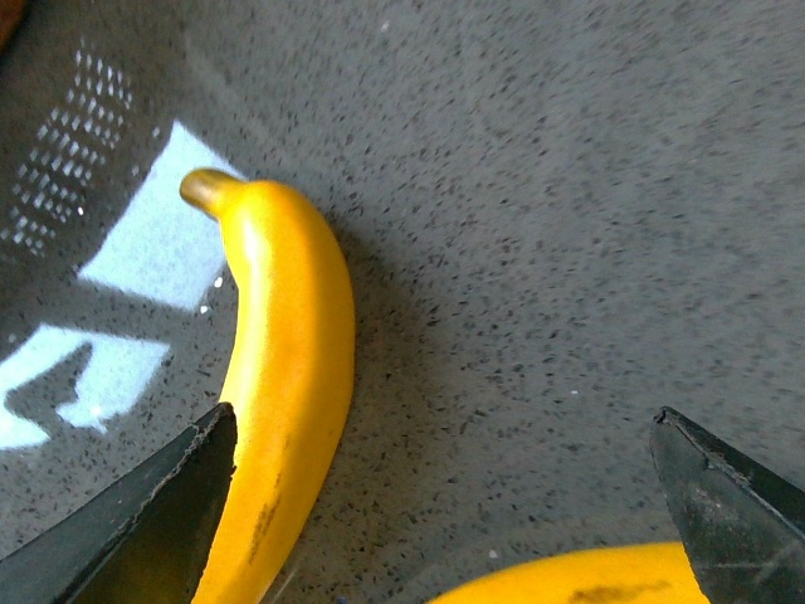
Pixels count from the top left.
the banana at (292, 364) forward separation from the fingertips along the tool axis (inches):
1.6
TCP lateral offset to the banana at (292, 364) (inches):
left by 1.6
